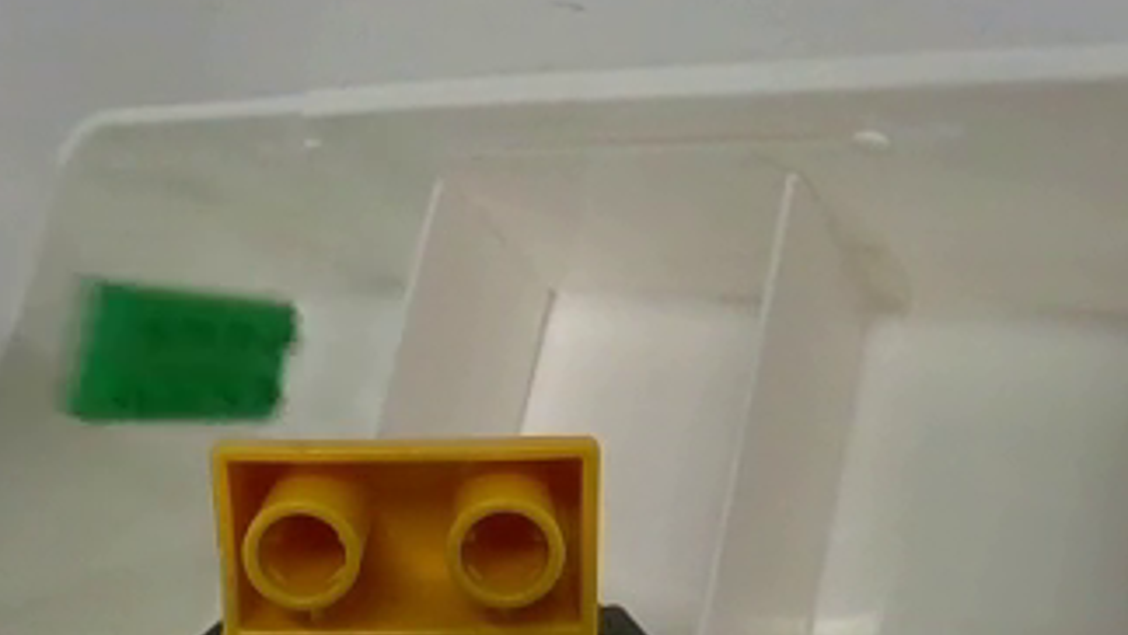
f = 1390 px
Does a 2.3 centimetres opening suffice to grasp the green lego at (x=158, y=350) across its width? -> nope
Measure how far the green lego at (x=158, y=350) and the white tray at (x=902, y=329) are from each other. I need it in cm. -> Roughly 18.1 centimetres in a straight line.
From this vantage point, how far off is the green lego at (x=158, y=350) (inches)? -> Maybe 13.7 inches.
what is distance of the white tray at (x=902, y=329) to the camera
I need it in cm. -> About 32.1 centimetres.
